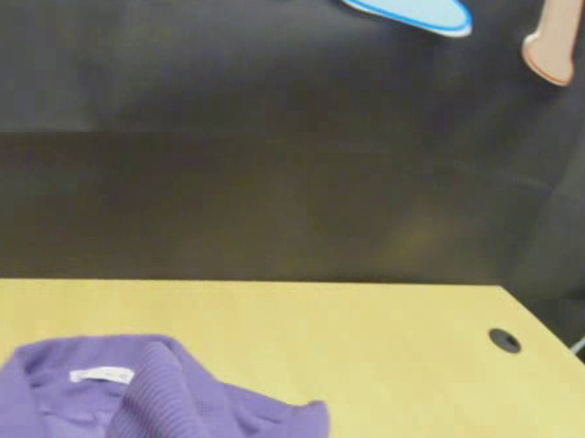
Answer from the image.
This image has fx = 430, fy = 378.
> From the camera, how far is the surface at (37, 249) (cm)?
~42.4 cm
> Range to the surface at (479, 330) (cm)?
~54.8 cm
> Estimate, in the real 3D scene, the distance from the surface at (479, 330) to the surface at (463, 100). Report lengths in cm.
~36.6 cm
> Identify whichever of the surface at (295, 109) and the surface at (525, 101) lies farther from the camera.
the surface at (525, 101)
